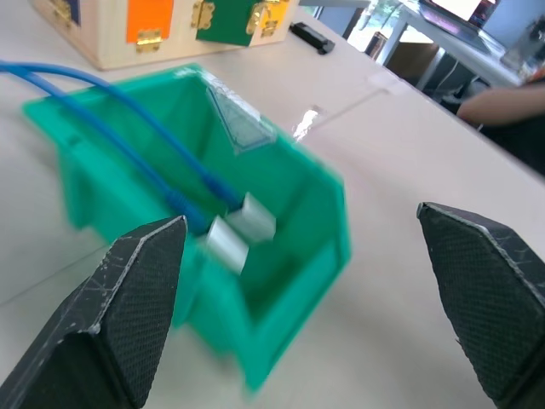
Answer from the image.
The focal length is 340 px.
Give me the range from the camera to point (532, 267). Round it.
6 cm
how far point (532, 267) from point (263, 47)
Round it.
54 cm
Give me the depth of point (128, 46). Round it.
33 cm
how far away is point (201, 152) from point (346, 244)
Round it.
13 cm
